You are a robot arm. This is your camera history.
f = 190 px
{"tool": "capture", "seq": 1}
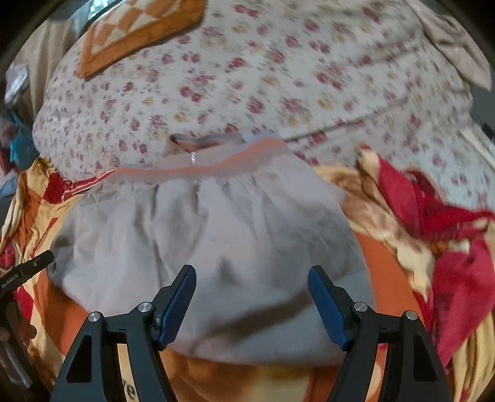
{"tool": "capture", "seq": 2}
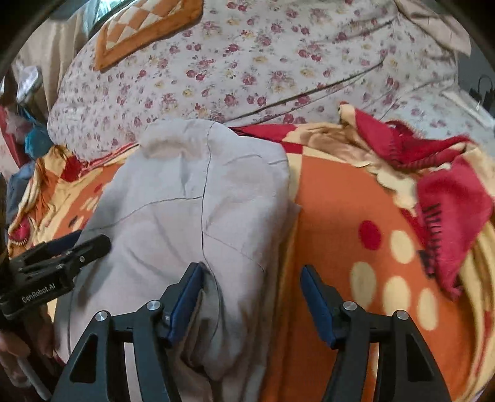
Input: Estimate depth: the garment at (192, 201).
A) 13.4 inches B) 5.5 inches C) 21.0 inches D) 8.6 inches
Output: B) 5.5 inches
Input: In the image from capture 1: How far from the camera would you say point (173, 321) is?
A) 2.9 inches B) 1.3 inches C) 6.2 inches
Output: A) 2.9 inches
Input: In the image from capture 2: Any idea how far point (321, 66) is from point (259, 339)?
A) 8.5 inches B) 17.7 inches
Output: B) 17.7 inches
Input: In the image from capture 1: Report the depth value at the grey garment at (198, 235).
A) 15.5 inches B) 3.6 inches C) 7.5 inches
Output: C) 7.5 inches
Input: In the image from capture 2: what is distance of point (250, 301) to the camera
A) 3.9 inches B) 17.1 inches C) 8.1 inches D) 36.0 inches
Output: A) 3.9 inches
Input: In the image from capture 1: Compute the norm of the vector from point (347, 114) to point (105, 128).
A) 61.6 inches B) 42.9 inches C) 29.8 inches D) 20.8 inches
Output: D) 20.8 inches
